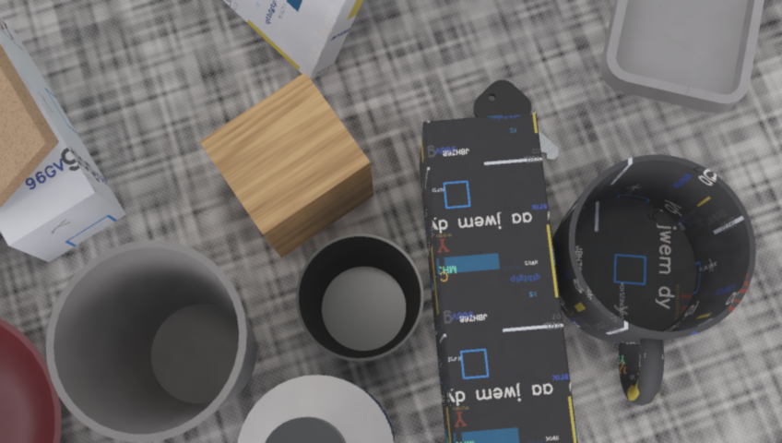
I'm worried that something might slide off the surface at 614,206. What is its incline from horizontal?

0 degrees.

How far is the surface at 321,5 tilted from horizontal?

57 degrees.

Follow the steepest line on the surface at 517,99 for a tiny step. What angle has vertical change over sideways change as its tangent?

0 degrees.

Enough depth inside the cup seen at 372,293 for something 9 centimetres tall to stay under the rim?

No.

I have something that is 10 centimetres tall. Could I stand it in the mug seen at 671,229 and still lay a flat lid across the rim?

No.

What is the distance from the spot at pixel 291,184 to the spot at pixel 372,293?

8 centimetres.

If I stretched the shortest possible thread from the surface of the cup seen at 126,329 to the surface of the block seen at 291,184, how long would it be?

3 centimetres.

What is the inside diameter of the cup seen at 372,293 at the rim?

6 centimetres.

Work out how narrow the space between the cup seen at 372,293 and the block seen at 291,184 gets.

2 centimetres.

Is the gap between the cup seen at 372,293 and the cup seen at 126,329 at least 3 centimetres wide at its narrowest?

No.

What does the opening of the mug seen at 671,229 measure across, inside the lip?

8 centimetres.

